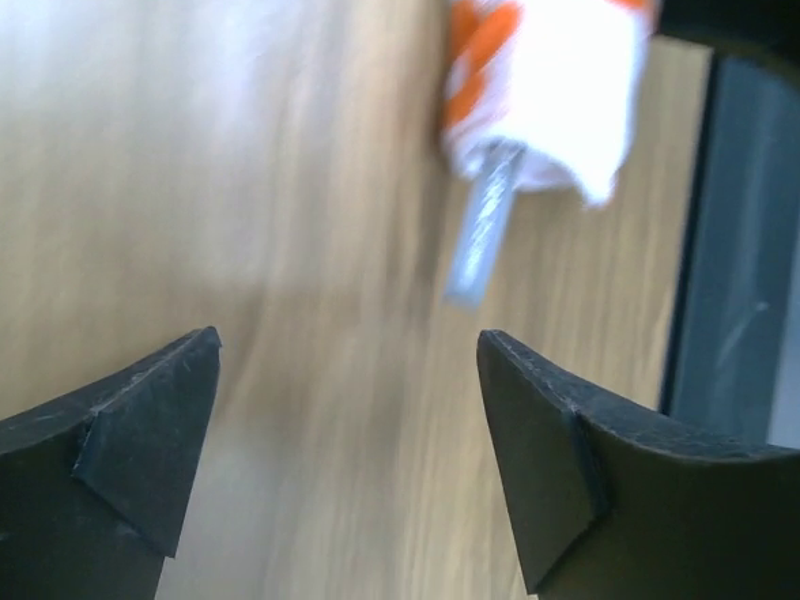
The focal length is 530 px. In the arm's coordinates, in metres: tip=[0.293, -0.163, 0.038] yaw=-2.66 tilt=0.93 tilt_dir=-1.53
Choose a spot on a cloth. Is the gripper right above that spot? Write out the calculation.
Cloth: at (550, 34)
Going straight down, the gripper lands at: (308, 325)
Gap right in the picture ≈ 0.066 m
Gap up in the picture ≈ 0.091 m
Picture right, in the arm's axes = (cos(yaw), sin(yaw)) = (cos(-2.66), sin(-2.66)) = (-0.886, -0.463)
Picture up, in the arm's axes = (-sin(yaw), cos(yaw)) = (0.463, -0.886)
Move = gap right × picture right + gap up × picture up = 0.066 × (-0.886, -0.463) + 0.091 × (0.463, -0.886) = (-0.016, -0.111) m
Goal = tip + move = (0.293, -0.163) + (-0.016, -0.111) = (0.277, -0.274) m
Distance to move = √((-0.016)² + (-0.111)²) = 0.112 m
Lined up (within 0.02 m)? 0.112 ≥ 0.02, so no
